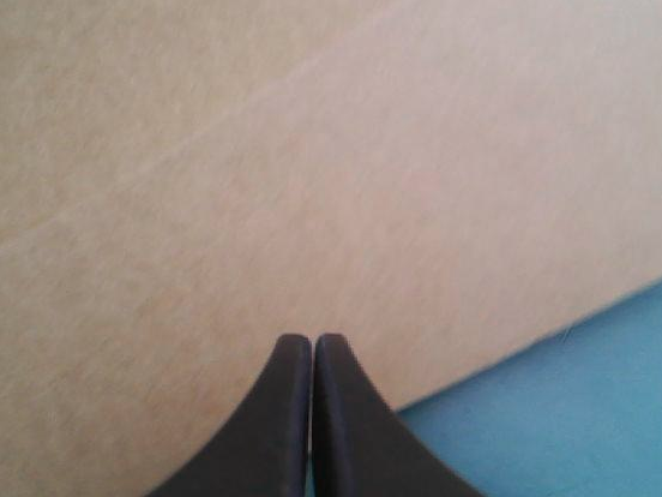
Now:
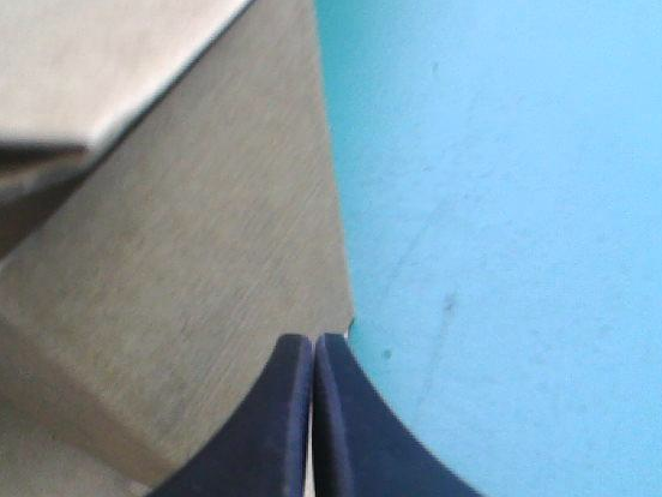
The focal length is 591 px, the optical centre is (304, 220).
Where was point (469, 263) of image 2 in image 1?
out of view
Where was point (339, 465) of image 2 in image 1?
on the gripper
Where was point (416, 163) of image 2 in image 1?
out of view
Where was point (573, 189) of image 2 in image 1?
out of view
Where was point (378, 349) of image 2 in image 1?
out of view
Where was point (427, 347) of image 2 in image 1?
out of view
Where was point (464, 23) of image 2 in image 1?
out of view
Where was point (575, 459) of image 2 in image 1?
out of view
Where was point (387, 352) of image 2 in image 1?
out of view
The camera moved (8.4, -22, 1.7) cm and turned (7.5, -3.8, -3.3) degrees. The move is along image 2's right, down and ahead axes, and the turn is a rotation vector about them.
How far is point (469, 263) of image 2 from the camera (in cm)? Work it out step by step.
In image 1: out of view, so can't triangulate
Estimated depth: about 29.8 cm
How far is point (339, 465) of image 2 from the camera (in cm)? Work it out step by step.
In image 1: it moves with the camera, so can't triangulate
Estimated depth: about 7.5 cm
